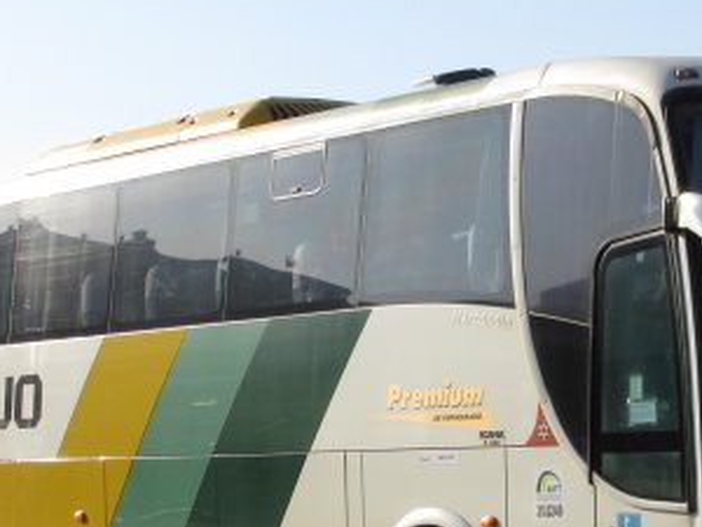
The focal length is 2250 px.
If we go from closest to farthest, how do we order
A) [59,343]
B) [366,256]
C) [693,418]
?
1. [693,418]
2. [366,256]
3. [59,343]

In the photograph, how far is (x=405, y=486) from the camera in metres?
13.0

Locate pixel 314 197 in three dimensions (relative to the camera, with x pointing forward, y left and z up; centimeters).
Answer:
(1413, 23, 41)

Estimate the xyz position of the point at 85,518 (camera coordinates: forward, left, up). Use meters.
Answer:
(16.23, 1.90, -1.83)

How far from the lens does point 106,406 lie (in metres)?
16.0

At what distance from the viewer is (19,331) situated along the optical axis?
56.4 ft

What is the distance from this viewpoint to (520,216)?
1222 cm

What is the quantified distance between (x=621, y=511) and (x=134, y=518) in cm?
520

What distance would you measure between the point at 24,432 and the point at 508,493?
581 cm

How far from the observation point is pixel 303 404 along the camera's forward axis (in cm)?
1392

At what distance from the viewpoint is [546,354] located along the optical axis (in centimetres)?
1191

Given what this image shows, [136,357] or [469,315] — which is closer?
[469,315]

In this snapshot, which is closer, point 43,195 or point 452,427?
point 452,427

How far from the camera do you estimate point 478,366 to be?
12452 millimetres

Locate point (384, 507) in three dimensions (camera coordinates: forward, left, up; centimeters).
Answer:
(1314, -20, -142)

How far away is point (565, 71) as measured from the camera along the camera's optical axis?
40.2 ft

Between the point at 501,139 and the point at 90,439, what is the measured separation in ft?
16.0

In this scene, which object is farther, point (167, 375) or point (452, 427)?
point (167, 375)

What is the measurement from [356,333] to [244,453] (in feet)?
4.84

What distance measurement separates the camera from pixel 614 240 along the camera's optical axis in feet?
38.0

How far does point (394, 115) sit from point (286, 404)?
1.93 meters

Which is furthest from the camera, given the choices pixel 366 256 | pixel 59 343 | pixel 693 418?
pixel 59 343

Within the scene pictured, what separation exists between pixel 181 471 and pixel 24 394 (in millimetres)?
2300
